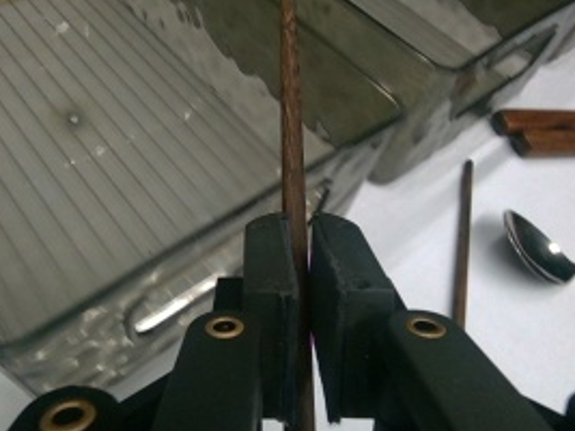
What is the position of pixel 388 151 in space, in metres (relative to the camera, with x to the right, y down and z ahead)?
(0.049, -0.031, 0.235)

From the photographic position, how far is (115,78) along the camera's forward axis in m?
0.256

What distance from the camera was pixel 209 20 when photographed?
0.775ft

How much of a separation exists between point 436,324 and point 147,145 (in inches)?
7.69

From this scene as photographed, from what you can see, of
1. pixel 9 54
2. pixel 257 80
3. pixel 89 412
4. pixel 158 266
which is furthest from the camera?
pixel 9 54

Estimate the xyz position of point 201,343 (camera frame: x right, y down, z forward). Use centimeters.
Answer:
(-1.2, 1.8, 6.5)

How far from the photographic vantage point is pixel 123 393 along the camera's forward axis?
0.560 feet

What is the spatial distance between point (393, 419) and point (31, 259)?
0.564 feet

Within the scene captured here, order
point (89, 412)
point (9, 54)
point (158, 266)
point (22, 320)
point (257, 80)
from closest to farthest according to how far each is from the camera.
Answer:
point (89, 412) < point (158, 266) < point (22, 320) < point (257, 80) < point (9, 54)

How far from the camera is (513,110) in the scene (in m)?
0.292

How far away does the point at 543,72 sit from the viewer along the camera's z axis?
1.128ft

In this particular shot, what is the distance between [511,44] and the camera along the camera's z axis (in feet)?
0.707

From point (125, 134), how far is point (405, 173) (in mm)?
151

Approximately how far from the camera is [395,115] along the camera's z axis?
0.166 m

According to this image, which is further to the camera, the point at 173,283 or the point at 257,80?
the point at 257,80

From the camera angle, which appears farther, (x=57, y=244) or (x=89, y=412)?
(x=57, y=244)

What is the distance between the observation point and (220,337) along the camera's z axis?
6.7cm

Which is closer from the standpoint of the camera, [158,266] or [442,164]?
[158,266]

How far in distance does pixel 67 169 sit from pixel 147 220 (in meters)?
0.048

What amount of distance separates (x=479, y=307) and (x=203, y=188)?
142 millimetres

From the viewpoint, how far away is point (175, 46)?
10.72 inches

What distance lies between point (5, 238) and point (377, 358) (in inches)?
7.08

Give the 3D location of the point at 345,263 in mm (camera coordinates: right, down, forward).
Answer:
(10, 9, 84)
